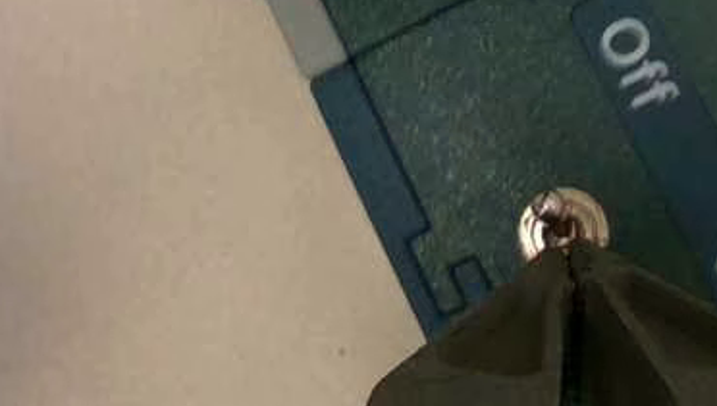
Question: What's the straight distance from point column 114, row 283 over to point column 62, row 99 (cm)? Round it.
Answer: ~6 centimetres

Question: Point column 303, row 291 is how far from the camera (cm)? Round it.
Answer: I'd estimate 26 centimetres.

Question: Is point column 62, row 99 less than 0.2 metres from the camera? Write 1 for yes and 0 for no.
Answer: 0

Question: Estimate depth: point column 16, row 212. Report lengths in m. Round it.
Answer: The depth is 0.29 metres.

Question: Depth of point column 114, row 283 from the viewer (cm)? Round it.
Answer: Around 27 centimetres.

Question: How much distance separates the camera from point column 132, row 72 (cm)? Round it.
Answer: Its depth is about 27 centimetres.

